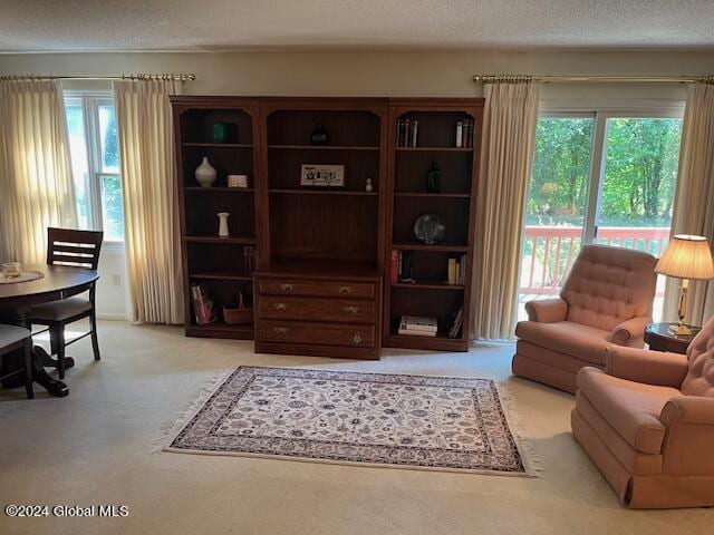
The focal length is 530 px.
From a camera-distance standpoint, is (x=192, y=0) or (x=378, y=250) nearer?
(x=192, y=0)

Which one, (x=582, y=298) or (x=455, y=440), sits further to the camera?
(x=582, y=298)

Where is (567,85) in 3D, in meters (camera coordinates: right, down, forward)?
(1.66, -1.44, 4.14)

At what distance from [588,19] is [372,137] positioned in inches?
70.2

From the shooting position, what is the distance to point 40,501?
7.57 ft

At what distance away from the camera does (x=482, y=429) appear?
9.85ft

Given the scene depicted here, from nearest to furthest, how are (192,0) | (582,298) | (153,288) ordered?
(192,0) → (582,298) → (153,288)

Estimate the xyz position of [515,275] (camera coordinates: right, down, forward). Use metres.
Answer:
(1.32, 0.07, 4.36)

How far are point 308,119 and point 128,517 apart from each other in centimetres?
320

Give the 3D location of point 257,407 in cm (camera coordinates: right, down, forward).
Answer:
(-61, 86, 322)

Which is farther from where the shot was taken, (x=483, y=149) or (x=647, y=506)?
(x=483, y=149)

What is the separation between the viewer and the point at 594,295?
12.6ft

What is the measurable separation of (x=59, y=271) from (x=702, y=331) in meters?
4.01

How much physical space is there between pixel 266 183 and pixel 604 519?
3154mm

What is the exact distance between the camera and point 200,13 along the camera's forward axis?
125 inches

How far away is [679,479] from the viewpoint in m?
2.30

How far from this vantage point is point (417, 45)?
13.0 ft

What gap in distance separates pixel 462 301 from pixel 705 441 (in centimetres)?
229

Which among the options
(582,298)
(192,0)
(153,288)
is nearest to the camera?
(192,0)

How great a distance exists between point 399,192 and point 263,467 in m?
2.45

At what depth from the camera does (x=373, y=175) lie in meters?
4.39

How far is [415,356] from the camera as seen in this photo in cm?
417

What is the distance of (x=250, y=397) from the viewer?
11.0 ft
